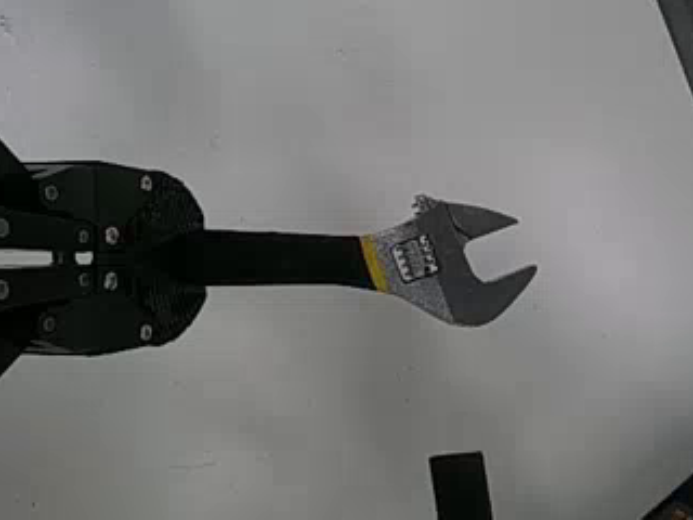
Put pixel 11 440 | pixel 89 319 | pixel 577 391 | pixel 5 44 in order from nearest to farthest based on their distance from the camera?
1. pixel 89 319
2. pixel 5 44
3. pixel 11 440
4. pixel 577 391

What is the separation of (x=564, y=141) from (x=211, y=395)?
0.299 meters

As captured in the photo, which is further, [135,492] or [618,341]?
[618,341]

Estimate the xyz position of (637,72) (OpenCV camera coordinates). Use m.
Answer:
(0.218, -0.141, 0.346)

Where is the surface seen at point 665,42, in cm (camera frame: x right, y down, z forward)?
(24.2, -16.5, 34.9)

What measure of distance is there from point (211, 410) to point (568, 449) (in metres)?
0.280

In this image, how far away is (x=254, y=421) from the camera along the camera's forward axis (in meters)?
0.302

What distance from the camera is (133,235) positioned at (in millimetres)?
151

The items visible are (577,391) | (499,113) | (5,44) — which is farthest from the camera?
(577,391)

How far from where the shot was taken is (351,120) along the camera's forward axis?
11.59 inches

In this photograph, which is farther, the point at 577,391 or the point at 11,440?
the point at 577,391

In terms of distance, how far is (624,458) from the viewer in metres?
0.390

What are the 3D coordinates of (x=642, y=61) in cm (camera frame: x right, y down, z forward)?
(22.1, -14.9, 34.6)

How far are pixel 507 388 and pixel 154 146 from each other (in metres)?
0.293

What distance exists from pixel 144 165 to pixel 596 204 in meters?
0.316

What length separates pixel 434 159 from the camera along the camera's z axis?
0.312m

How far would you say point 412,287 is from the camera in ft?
0.586

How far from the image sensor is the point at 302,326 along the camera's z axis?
303 mm

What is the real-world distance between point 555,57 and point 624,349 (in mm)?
235

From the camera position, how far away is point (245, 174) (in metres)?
0.282

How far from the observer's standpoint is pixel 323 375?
1.019 feet

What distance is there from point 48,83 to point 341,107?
0.528 ft

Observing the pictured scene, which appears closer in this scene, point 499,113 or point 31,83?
point 31,83
